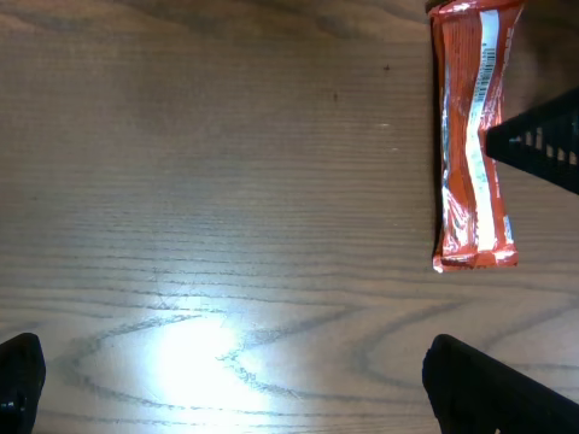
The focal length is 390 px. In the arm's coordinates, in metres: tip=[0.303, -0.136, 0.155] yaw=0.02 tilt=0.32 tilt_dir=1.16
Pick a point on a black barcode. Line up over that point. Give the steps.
Black barcode: at (487, 52)
Spot straight below the gripper: (197, 226)
Offset right in the picture: about 0.189 m
Offset up in the picture: about 0.115 m
Picture right, in the arm's axes = (cos(yaw), sin(yaw)) = (cos(0.02), sin(0.02)) = (1.000, 0.020)
Picture up, in the arm's axes = (-sin(yaw), cos(yaw)) = (-0.020, 1.000)
Move = offset right * picture right + offset up * picture up = 0.189 * (1.000, 0.020) + 0.115 * (-0.020, 1.000) = (0.187, 0.119) m
Goal = tip + move = (0.303, -0.136) + (0.187, 0.119) = (0.490, -0.017) m
Length of the move = sqrt(0.187^2 + 0.119^2) = 0.222 m
Already lined up (within 0.02 m)? 0.222 >= 0.02, so no
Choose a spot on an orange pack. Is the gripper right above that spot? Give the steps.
Orange pack: at (474, 23)
Spot straight below the gripper: (197, 226)
Offset right in the picture: about 0.178 m
Offset up in the picture: about 0.132 m
Picture right, in the arm's axes = (cos(yaw), sin(yaw)) = (cos(0.02), sin(0.02)) = (1.000, 0.020)
Picture up, in the arm's axes = (-sin(yaw), cos(yaw)) = (-0.020, 1.000)
Move = offset right * picture right + offset up * picture up = 0.178 * (1.000, 0.020) + 0.132 * (-0.020, 1.000) = (0.175, 0.136) m
Goal = tip + move = (0.303, -0.136) + (0.175, 0.136) = (0.478, 0.000) m
Length of the move = sqrt(0.175^2 + 0.136^2) = 0.222 m
Lined up (within 0.02 m)? 0.222 >= 0.02, so no
